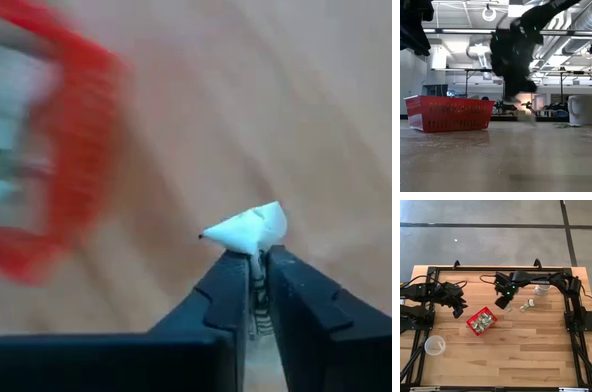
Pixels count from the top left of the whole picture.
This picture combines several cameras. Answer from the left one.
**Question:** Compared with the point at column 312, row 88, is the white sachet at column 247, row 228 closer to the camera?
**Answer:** yep

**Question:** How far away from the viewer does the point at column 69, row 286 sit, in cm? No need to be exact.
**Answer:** approximately 21 cm

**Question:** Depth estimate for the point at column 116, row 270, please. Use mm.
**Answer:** approximately 196 mm

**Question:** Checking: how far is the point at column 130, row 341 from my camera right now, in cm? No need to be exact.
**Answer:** approximately 4 cm

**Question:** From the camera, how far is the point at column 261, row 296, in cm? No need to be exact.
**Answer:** approximately 10 cm

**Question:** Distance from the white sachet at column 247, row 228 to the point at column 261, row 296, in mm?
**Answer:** approximately 20 mm

